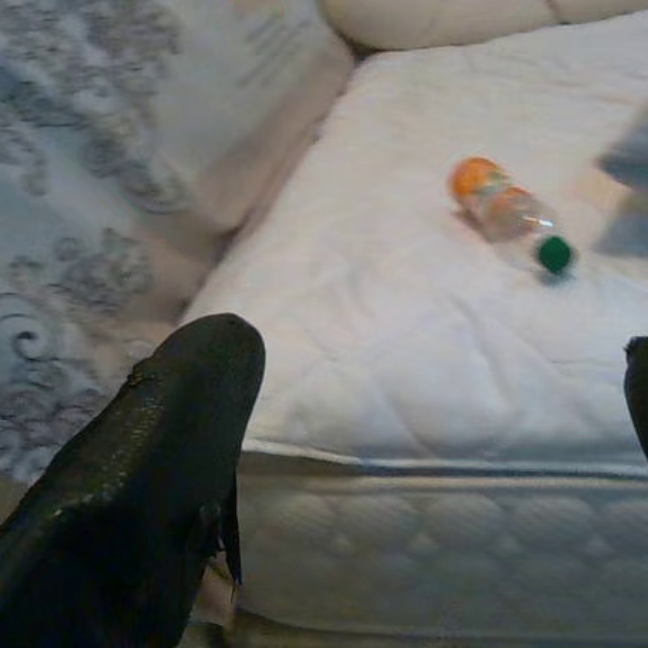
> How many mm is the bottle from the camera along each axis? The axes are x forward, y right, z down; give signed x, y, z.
(540, 112, -78)
